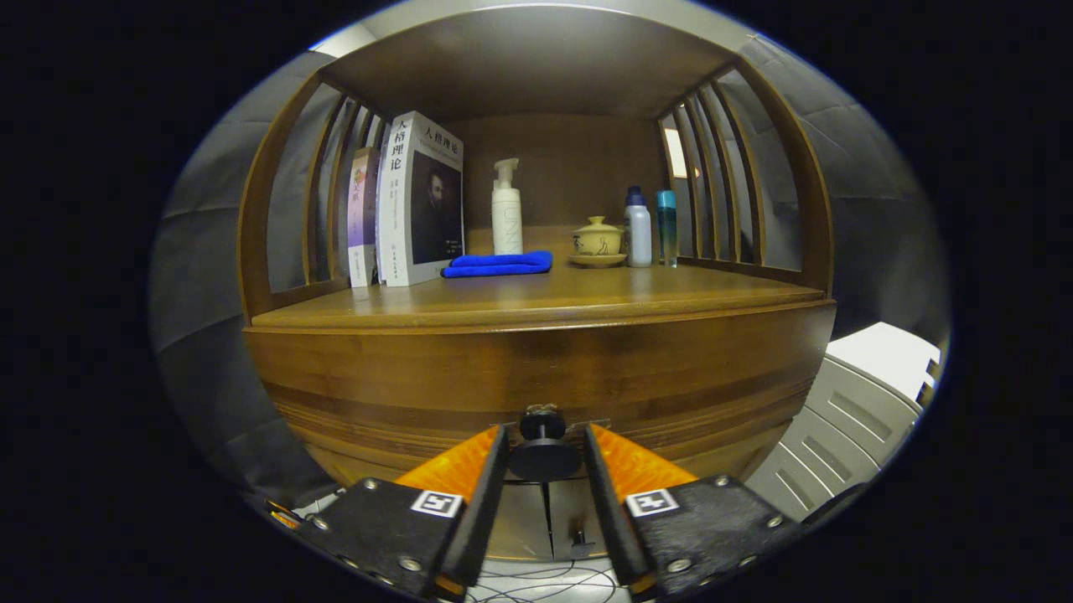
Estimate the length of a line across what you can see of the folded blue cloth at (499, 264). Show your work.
Real size: about 14.1 cm
Edges: (445, 268), (552, 261)
Size in pixels = sqrt((552 - 445)^2 + (268 - 261)^2) = 107 px
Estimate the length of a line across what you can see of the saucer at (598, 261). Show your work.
Real size: about 7.7 cm
Edges: (570, 261), (624, 260)
Size in pixels = sqrt((624 - 570)^2 + (261 - 260)^2) = 54 px
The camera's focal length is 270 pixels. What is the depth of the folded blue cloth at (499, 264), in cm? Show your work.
Depth = focal length * real size / size in pixels = 270 * 14.1 / 107 = 35.6 cm
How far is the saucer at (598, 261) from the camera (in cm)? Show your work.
Depth = focal length * real size / size in pixels = 270 * 7.7 / 54 = 38.5 cm
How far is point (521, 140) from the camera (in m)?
0.421
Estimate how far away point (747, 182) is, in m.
0.229
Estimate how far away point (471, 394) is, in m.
0.163
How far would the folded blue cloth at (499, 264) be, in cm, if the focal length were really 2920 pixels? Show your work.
Depth = focal length * real size / size in pixels = 2920 * 14.1 / 107 = 384.8 cm
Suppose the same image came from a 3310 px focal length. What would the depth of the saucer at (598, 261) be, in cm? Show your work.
Depth = focal length * real size / size in pixels = 3310 * 7.7 / 54 = 472.0 cm
